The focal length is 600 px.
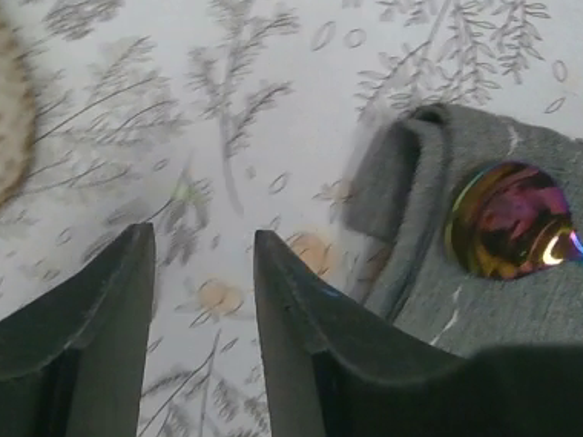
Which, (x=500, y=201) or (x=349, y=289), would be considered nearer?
(x=500, y=201)

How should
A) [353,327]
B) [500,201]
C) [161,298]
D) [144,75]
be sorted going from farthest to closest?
[161,298]
[144,75]
[500,201]
[353,327]

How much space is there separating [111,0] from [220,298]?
0.392 ft

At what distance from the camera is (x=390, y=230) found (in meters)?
0.215

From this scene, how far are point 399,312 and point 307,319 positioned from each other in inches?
4.84

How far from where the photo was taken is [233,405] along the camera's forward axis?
250mm

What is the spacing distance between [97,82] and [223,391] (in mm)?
132

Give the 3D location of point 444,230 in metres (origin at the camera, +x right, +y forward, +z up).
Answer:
(0.046, 0.195, -0.003)

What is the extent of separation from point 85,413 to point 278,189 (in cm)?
16.6

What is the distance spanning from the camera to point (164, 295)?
23.5 centimetres

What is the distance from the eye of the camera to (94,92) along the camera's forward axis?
212 mm

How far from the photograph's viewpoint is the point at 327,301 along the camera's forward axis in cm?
9.9

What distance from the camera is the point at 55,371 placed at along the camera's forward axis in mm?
62

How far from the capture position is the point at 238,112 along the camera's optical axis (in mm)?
218

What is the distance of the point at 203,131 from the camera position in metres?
0.219

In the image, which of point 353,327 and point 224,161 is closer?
point 353,327

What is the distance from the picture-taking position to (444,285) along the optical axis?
206 mm

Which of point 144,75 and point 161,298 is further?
point 161,298

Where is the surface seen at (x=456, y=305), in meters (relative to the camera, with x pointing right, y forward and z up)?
(0.054, 0.213, -0.029)

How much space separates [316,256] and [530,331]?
0.078 meters

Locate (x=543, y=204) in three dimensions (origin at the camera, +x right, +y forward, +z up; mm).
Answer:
(76, 196, 5)

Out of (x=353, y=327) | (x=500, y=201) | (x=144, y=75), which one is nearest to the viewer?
(x=353, y=327)

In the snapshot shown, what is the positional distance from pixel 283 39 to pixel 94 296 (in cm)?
14.3
